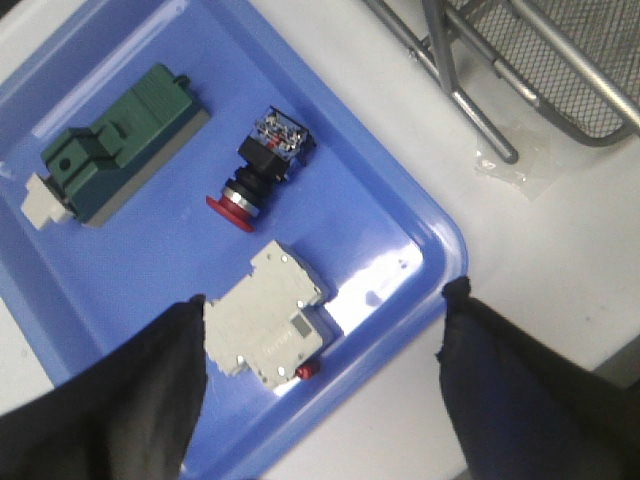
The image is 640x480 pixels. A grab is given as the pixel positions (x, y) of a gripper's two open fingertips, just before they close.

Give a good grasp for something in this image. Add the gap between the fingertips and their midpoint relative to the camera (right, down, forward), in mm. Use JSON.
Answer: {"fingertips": [[96, 110], [166, 177]], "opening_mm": 79, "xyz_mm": [-136, -54, 353]}

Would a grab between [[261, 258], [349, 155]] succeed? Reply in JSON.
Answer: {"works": false, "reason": "misses"}

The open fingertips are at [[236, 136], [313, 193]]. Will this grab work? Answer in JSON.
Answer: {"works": true}

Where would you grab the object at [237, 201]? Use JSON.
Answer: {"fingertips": [[236, 155], [300, 197]]}

